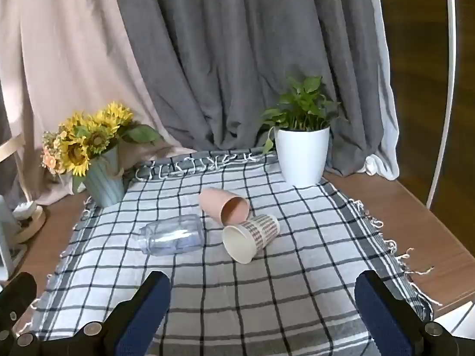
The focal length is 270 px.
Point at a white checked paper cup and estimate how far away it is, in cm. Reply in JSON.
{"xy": [242, 239], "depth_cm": 44.8}
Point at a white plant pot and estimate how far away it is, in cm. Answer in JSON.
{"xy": [302, 151], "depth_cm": 62.4}
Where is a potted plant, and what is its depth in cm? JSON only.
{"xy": [300, 118], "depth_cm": 60.9}
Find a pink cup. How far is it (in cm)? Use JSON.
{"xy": [228, 208], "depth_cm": 56.2}
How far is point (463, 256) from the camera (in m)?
0.42
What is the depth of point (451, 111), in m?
0.43
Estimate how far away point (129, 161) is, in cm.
76.1
